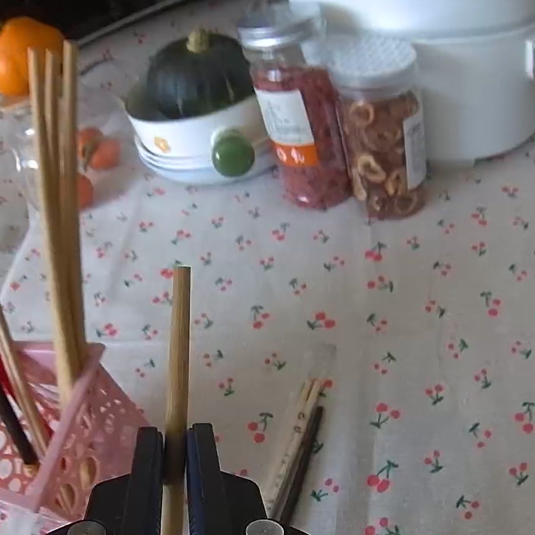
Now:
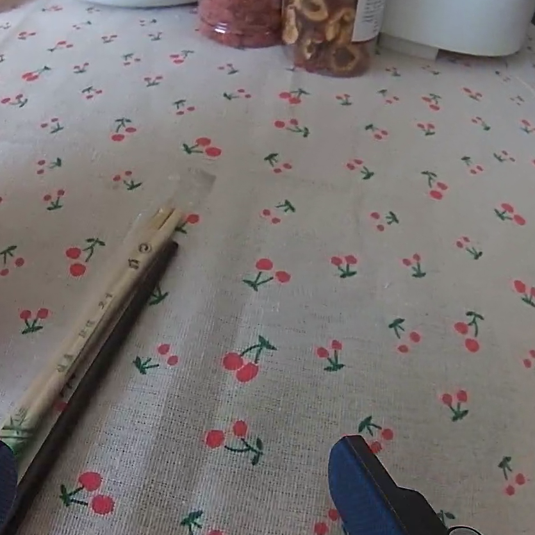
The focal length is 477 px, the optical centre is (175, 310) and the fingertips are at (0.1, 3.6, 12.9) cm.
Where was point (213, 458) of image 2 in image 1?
out of view
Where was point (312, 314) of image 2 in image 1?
[418, 436]
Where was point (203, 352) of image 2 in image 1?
[354, 479]
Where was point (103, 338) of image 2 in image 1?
[289, 484]
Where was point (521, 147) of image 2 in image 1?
out of view
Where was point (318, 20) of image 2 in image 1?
[379, 181]
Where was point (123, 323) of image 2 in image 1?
[300, 471]
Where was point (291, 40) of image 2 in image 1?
[362, 197]
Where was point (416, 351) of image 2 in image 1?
[489, 444]
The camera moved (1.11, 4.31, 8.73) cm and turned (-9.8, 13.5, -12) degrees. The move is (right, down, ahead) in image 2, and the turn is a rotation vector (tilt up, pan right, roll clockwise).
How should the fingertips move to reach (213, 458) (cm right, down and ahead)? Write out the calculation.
Same point in image 1: out of view, so can't triangulate
Estimated depth ≈ 13.5 cm
Right of the camera = (x - centre x) · depth / focal length = (213 - 175) · 13.5 / 477 = 1.1 cm
Down from the camera = (y - centre y) · depth / focal length = (458 - 310) · 13.5 / 477 = 4.2 cm
From the fingertips = (right, down, depth) - fingertips = (1.1, 4.2, 13.5) - (0.1, 3.6, 12.9) = (1.0, 0.6, 0.6) cm
Between the fingers? yes
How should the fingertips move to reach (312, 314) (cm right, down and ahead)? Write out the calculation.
Same point in image 1: (418, 436)
Lens distortion: too large to triangulate
Estimated depth ≈ 15.9 cm
Right of the camera = (x - centre x) · depth / focal length = (312 - 175) · 15.9 / 477 = 4.6 cm
Down from the camera = (y - centre y) · depth / focal length = (314 - 310) · 15.9 / 477 = 0.1 cm
From the fingertips = (right, down, depth) - fingertips = (4.6, 0.1, 15.9) - (0.1, 3.6, 12.9) = (4.5, -3.5, 3.0) cm
Between the fingers? no
